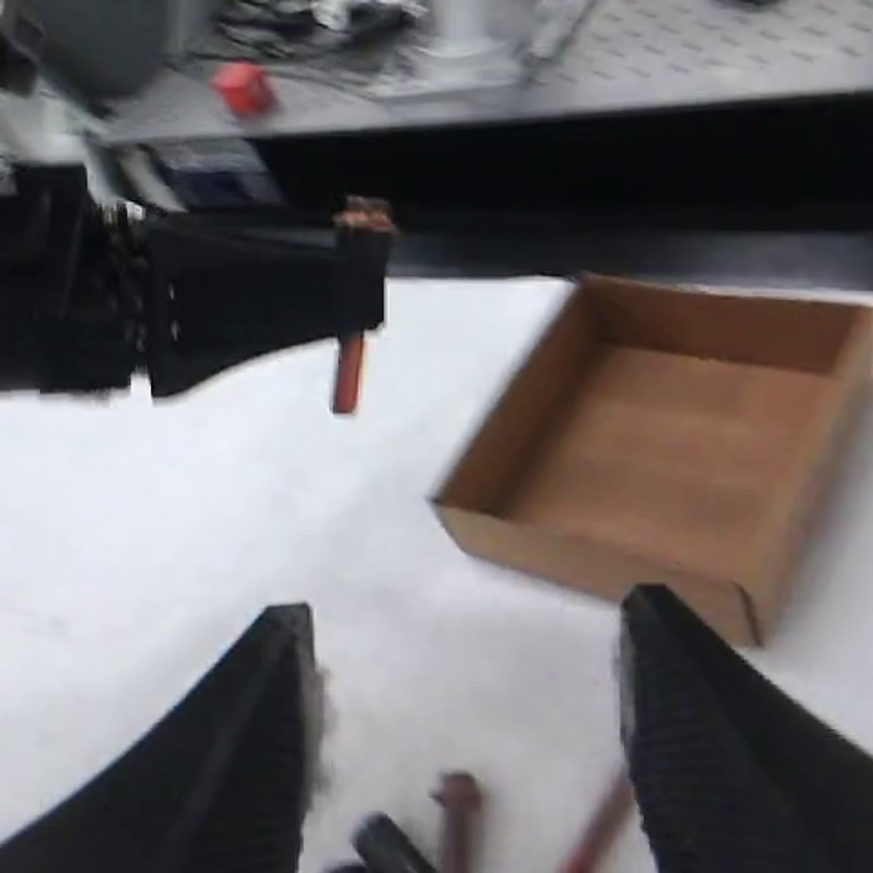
Which way the copper bolt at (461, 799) moves to reach the box at (659, 444), left or right in the image: right.
In image terms, the vertical direction the copper bolt must move to reach the box at (659, 444) is up.
